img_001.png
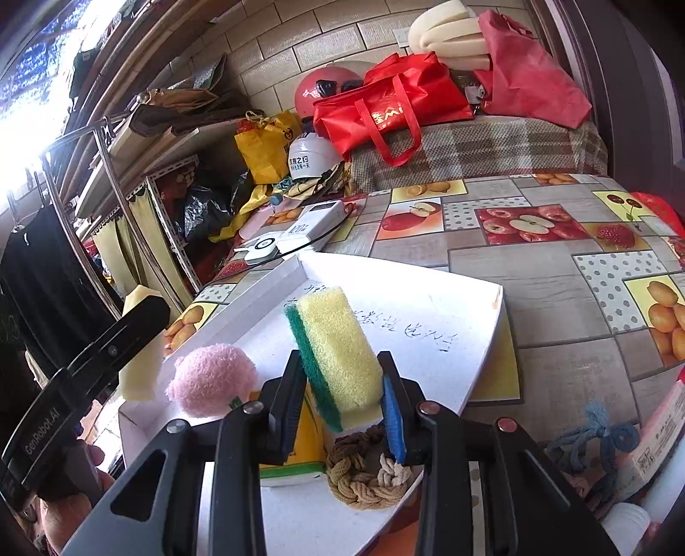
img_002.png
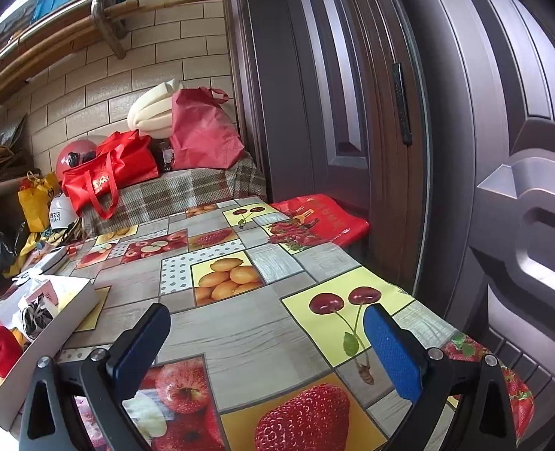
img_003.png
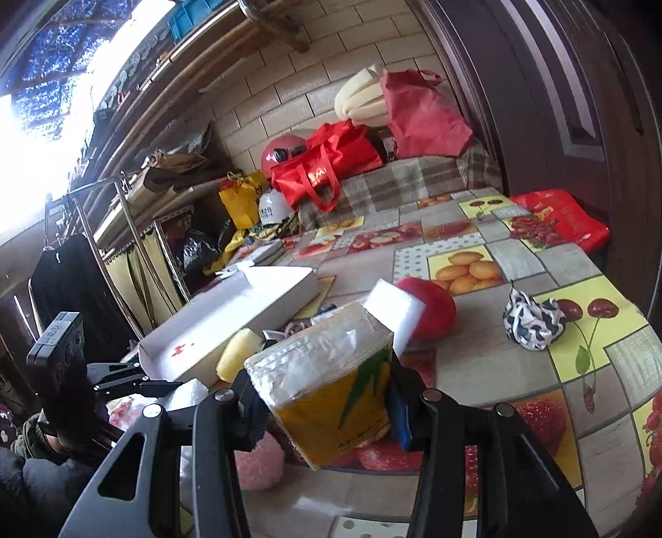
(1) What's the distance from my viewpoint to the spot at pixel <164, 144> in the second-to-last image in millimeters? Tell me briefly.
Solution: Maybe 865 millimetres.
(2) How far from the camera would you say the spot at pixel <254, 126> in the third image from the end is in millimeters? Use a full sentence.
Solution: The spot at pixel <254, 126> in the third image from the end sits about 754 millimetres away.
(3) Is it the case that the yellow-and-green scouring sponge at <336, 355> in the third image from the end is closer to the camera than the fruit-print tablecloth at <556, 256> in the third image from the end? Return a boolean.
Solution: true
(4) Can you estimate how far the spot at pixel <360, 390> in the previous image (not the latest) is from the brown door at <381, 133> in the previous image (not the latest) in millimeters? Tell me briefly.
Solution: Around 394 millimetres.
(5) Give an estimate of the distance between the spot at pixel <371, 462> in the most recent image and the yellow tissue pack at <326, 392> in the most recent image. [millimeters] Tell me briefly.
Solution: Close to 121 millimetres.
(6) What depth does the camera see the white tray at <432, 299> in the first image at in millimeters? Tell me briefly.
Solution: About 220 millimetres.
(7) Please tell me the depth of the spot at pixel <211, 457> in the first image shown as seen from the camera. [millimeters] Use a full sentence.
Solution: The camera is 65 millimetres from the spot at pixel <211, 457> in the first image shown.
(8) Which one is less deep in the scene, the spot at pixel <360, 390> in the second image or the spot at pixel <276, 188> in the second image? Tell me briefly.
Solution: the spot at pixel <360, 390> in the second image
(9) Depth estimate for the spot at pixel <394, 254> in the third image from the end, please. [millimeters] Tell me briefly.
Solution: Maybe 340 millimetres.
